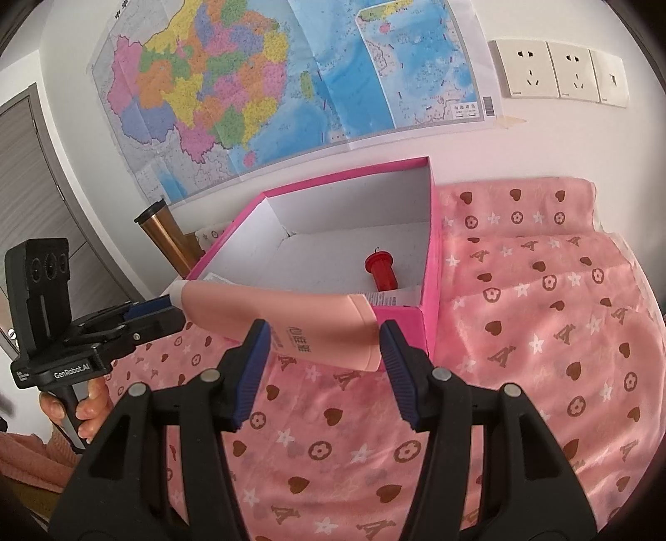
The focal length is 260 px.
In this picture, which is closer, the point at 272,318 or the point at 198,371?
the point at 272,318

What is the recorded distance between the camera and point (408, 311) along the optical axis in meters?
0.147

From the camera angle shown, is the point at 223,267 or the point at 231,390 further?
the point at 223,267

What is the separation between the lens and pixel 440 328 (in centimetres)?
23.2

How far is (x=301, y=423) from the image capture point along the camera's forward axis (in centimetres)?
20.9

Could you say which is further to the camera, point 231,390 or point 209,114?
point 209,114

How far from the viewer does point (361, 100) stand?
30.6 cm

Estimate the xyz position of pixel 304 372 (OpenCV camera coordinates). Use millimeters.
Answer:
(-20, 119, 258)

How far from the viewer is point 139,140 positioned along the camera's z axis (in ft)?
1.669

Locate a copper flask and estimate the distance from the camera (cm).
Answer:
(166, 237), 49.1 cm

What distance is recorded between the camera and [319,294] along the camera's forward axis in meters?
0.123

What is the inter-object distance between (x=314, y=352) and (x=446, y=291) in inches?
7.70

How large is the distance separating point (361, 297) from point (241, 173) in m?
0.443

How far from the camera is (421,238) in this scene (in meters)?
0.339

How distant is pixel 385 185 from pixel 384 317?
0.782 ft

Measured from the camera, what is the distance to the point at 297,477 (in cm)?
16.3

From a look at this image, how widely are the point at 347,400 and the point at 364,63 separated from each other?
0.402 metres

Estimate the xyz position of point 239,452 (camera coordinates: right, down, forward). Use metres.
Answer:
(-0.084, 0.194, 0.195)
